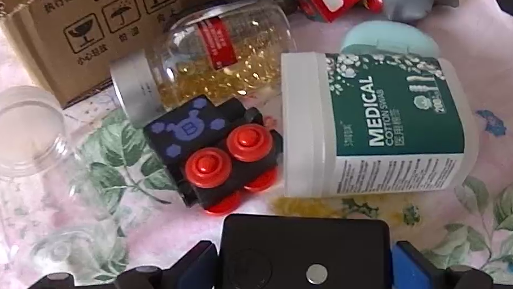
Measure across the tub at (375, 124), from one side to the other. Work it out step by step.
True size ≈ 6.5 cm
Opposite edges: (379, 52), (380, 194)
Apparent size = √((380 − 379)² + (194 − 52)²) = 142 px
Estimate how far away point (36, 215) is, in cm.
18.0
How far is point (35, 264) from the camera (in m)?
0.17
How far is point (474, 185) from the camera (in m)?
0.19
